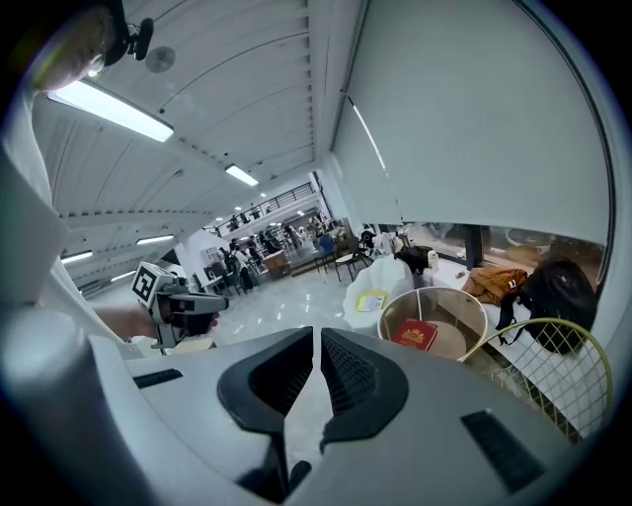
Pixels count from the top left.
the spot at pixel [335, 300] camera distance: 2.16 m
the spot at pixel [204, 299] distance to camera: 0.21 m
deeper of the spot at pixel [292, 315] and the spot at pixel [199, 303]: the spot at pixel [292, 315]
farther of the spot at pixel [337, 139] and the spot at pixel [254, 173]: the spot at pixel [254, 173]
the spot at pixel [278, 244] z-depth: 4.65 m
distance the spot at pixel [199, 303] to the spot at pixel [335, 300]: 2.08 m
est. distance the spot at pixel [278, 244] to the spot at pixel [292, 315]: 2.89 m
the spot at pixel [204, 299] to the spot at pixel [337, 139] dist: 3.25 m
